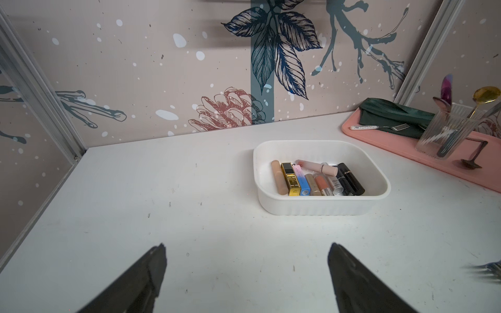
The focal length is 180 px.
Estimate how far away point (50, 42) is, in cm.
39.9
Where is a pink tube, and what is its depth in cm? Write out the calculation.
Position in the image: (314, 166)
Endpoints: (295, 162), (337, 172)
Size in the image = √((337 − 295)² + (172 − 162)²) = 43 px
True size ≈ 9.4 cm
Distance = focal length × true size ÷ size in the image = 180 × 9.4 ÷ 43 = 39.3 cm
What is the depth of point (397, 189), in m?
0.389
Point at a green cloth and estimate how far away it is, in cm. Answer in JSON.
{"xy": [381, 112], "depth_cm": 62.8}
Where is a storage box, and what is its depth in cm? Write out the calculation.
Position in the image: (319, 151)
Endpoints: (321, 140), (321, 215)
Size in the image = 215 − 140 = 75 px
True size ≈ 16.4 cm
Distance = focal length × true size ÷ size in the image = 180 × 16.4 ÷ 75 = 39.4 cm
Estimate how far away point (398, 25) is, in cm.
60.7
